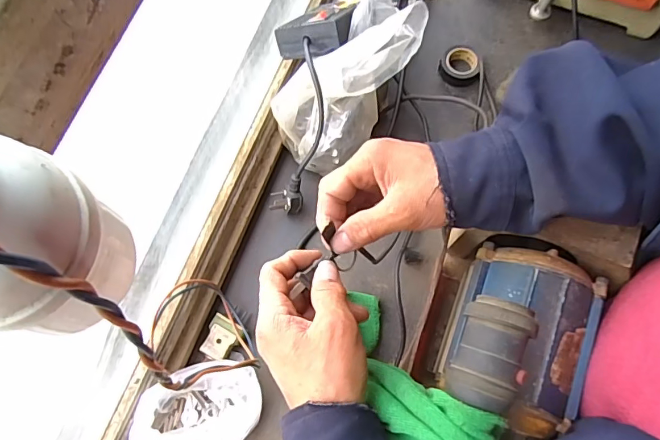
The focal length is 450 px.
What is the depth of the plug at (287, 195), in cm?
48.9
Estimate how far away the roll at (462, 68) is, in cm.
53.2
